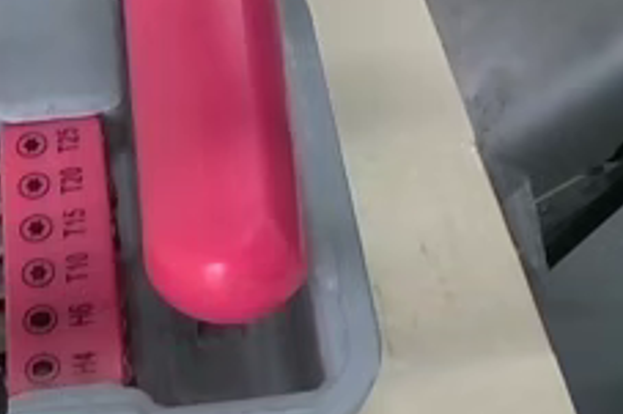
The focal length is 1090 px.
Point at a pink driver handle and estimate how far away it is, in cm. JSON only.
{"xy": [220, 217], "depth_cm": 12.9}
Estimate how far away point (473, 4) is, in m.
0.394
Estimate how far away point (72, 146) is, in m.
0.168
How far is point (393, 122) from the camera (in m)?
0.197
